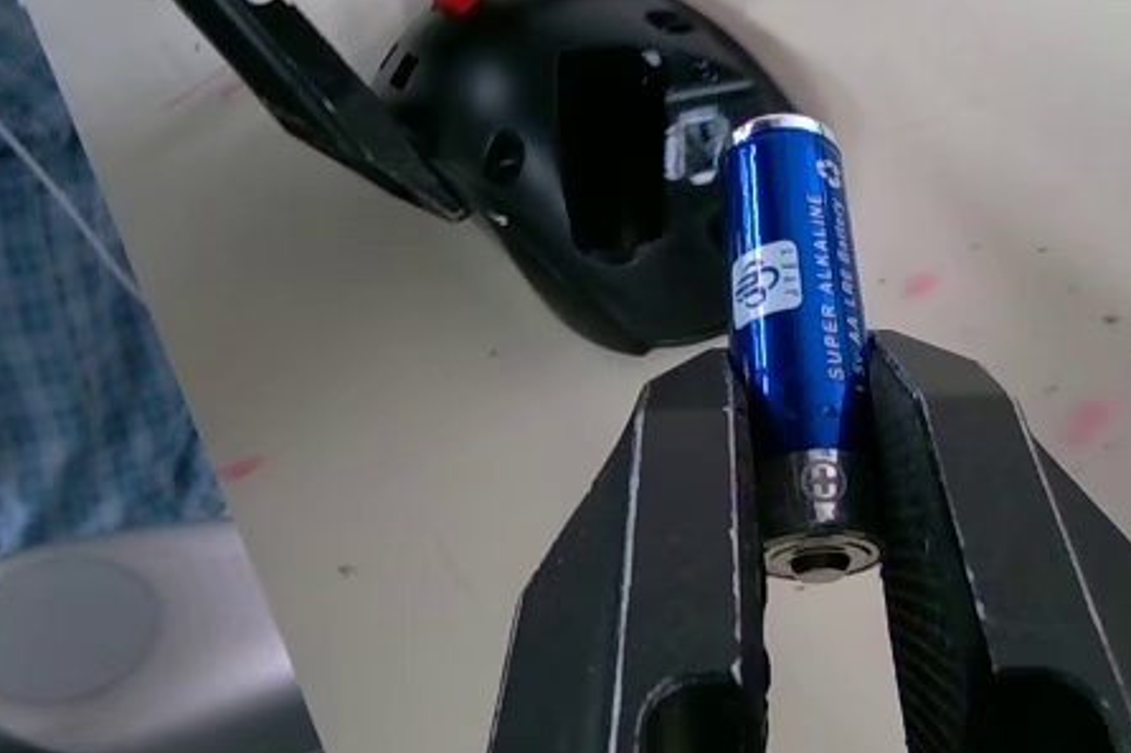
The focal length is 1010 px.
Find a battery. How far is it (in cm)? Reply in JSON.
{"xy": [789, 242], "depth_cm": 10.1}
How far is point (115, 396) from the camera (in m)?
0.799
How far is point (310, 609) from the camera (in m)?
0.174
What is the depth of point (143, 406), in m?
0.811
